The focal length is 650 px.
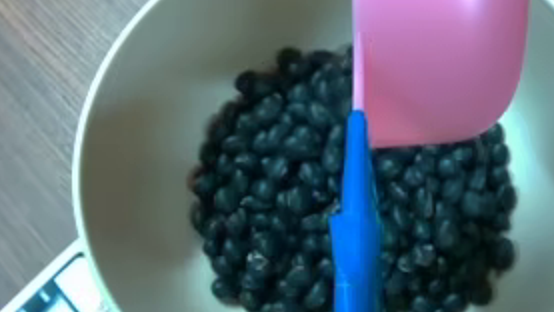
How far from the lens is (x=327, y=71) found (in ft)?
0.848

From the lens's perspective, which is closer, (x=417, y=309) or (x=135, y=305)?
(x=135, y=305)

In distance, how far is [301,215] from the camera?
235 millimetres

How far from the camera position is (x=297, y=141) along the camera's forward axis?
9.49 inches

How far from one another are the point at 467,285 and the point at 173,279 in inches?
4.08

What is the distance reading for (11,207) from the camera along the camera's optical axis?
320 millimetres

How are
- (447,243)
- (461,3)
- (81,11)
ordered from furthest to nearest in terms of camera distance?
1. (81,11)
2. (447,243)
3. (461,3)

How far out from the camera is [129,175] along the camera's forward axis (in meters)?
0.227

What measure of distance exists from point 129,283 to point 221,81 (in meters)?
0.092

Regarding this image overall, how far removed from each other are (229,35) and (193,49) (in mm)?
16

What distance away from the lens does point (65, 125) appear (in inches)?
13.12

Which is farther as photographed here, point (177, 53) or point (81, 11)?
point (81, 11)

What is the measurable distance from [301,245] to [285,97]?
0.196ft

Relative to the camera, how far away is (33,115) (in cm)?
33.8

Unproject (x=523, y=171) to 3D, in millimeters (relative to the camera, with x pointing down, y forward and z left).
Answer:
(6, 240, -95)

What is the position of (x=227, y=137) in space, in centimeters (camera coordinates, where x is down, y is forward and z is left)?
(-0.8, 25.6, 1.8)

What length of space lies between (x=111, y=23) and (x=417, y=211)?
0.671ft

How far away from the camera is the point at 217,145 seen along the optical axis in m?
0.257

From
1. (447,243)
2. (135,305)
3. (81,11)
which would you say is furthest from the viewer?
(81,11)

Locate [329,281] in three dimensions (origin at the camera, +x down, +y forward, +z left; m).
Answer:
(0.044, 0.231, -0.019)

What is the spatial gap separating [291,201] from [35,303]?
0.392 feet

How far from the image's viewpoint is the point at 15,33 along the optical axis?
14.13 inches

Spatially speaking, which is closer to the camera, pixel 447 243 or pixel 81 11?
pixel 447 243
